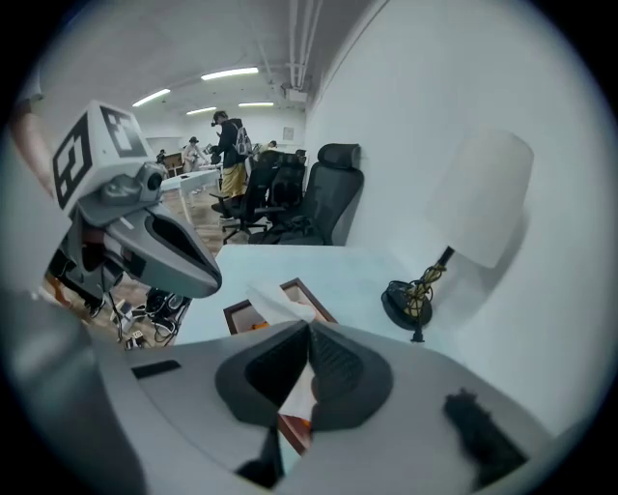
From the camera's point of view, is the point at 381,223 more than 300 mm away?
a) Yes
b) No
a
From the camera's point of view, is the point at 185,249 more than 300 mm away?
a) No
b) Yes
a
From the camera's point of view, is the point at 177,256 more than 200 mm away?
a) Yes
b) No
b
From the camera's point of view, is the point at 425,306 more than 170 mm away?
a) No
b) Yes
b
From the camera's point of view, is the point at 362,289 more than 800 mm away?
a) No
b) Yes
a
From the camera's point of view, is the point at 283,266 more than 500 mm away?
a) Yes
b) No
b
